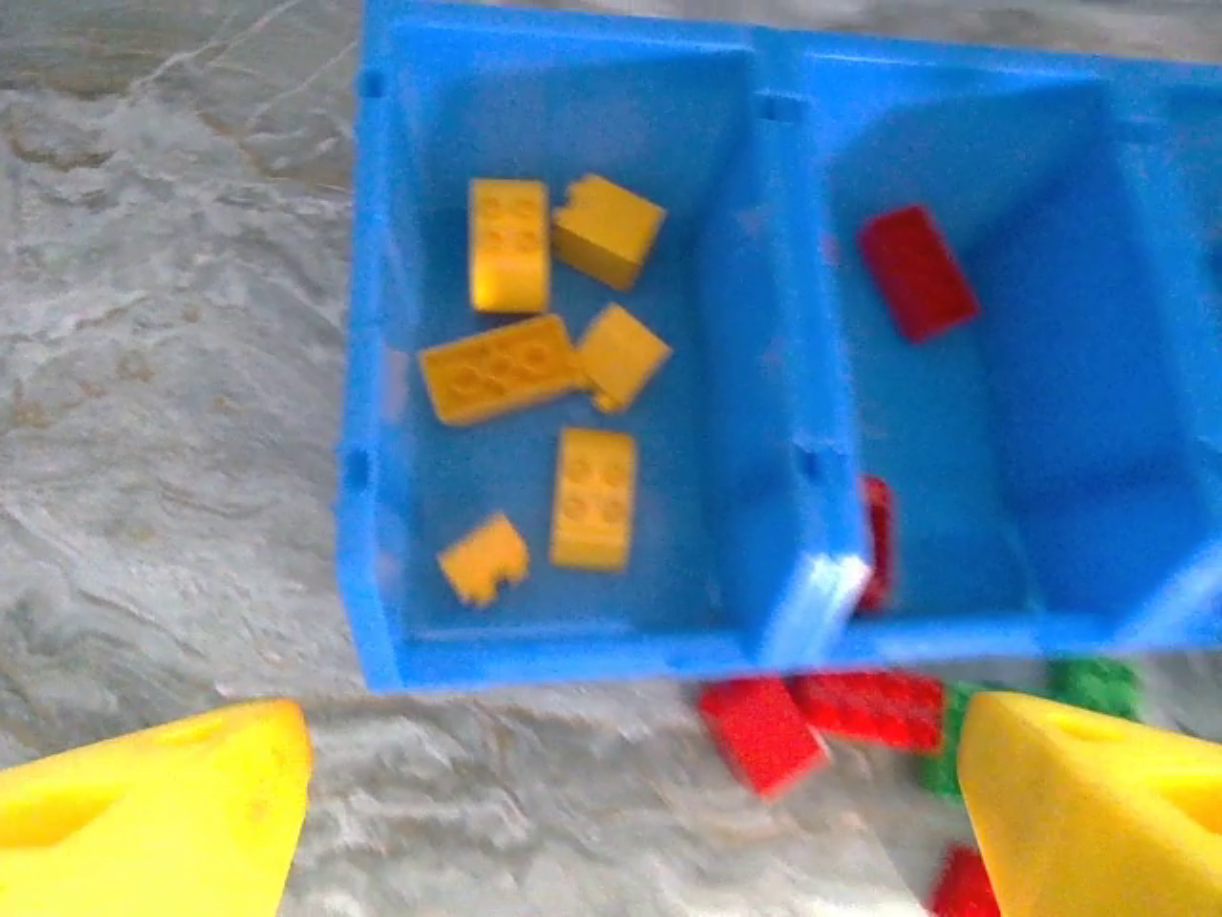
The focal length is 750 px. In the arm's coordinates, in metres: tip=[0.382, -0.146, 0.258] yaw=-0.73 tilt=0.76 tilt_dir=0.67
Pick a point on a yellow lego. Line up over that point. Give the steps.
Yellow lego: at (604, 230)
Spot straight below the gripper: (540, 704)
Gap right in the image ≈ 0.020 m
Gap up in the image ≈ 0.206 m
Image right, in the arm's axes = (cos(yaw), sin(yaw)) = (cos(-0.73), sin(-0.73)) = (0.745, -0.667)
Image up, in the arm's axes = (-sin(yaw), cos(yaw)) = (0.667, 0.745)
Move = gap right * image right + gap up * image up = 0.020 * (0.745, -0.667) + 0.206 * (0.667, 0.745) = (0.152, 0.140) m
Target = tip + move = (0.382, -0.146) + (0.152, 0.140) = (0.534, -0.006) m
Distance to move = sqrt(0.152^2 + 0.140^2) = 0.207 m
Lined up before the move (within 0.02 m)? 0.207 >= 0.02, so no
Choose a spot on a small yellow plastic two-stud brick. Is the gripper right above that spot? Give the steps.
Small yellow plastic two-stud brick: at (493, 554)
Spot straight below the gripper: (540, 704)
Gap right in the image ≈ -0.022 m
Gap up in the image ≈ 0.058 m
Image right, in the arm's axes = (cos(yaw), sin(yaw)) = (cos(-0.73), sin(-0.73)) = (0.745, -0.667)
Image up, in the arm's axes = (-sin(yaw), cos(yaw)) = (0.667, 0.745)
Move = gap right * image right + gap up * image up = -0.022 * (0.745, -0.667) + 0.058 * (0.667, 0.745) = (0.022, 0.058) m
Target = tip + move = (0.382, -0.146) + (0.022, 0.058) = (0.404, -0.088) m
Distance to move = sqrt(0.022^2 + 0.058^2) = 0.062 m
Lined up (within 0.02 m)? 0.062 >= 0.02, so no
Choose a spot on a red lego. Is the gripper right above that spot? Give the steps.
Red lego: at (919, 276)
Spot straight below the gripper: (540, 704)
Gap right in the image ≈ 0.178 m
Gap up in the image ≈ 0.203 m
Image right, in the arm's axes = (cos(yaw), sin(yaw)) = (cos(-0.73), sin(-0.73)) = (0.745, -0.667)
Image up, in the arm's axes = (-sin(yaw), cos(yaw)) = (0.667, 0.745)
Move = gap right * image right + gap up * image up = 0.178 * (0.745, -0.667) + 0.203 * (0.667, 0.745) = (0.268, 0.033) m
Target = tip + move = (0.382, -0.146) + (0.268, 0.033) = (0.650, -0.113) m
Distance to move = sqrt(0.268^2 + 0.033^2) = 0.270 m
Lined up (within 0.02 m)? 0.270 >= 0.02, so no
